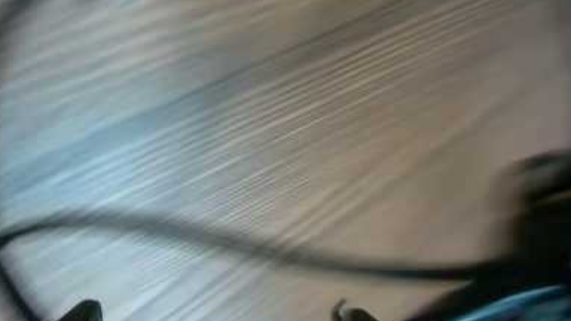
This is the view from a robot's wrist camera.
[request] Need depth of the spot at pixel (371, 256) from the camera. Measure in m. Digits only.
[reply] 0.326
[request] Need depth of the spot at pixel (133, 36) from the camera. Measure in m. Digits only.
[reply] 0.155
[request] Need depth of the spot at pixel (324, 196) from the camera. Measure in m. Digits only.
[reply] 0.263
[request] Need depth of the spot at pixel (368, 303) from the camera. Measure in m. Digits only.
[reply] 0.361
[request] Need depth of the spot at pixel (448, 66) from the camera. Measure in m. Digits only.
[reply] 0.264
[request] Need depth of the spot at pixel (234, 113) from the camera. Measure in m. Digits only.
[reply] 0.197
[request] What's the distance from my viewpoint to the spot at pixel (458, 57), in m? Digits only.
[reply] 0.265
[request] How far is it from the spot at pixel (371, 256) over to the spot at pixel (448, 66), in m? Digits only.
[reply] 0.131
